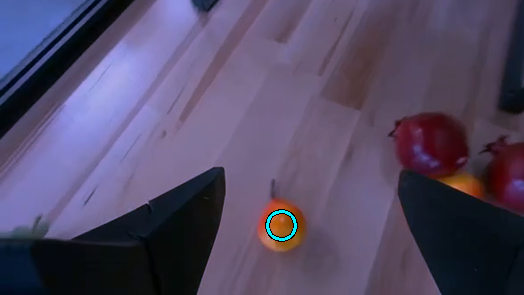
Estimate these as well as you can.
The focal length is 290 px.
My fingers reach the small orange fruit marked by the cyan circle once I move 0.6 inches to the left, 2.3 inches down and 2.1 inches forward.
